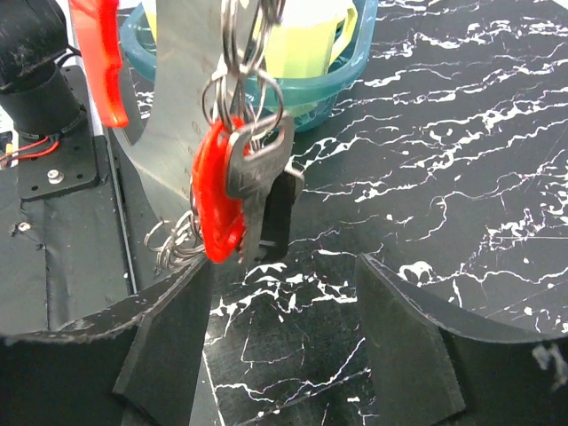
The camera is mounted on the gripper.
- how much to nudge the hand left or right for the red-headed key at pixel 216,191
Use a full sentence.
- The side offset from the fingertips to the red-headed key at pixel 216,191 works out to 0.6 inches to the left.
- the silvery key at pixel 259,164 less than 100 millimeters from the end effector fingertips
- Yep.
